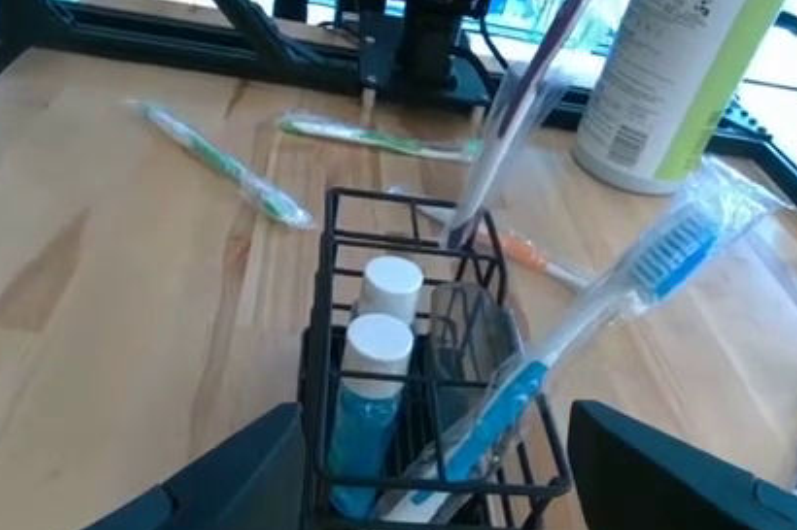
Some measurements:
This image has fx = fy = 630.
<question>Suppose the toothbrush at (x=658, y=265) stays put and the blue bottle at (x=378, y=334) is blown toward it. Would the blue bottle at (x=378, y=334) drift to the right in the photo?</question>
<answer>yes</answer>
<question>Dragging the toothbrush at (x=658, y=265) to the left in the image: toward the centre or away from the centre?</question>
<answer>toward the centre</answer>
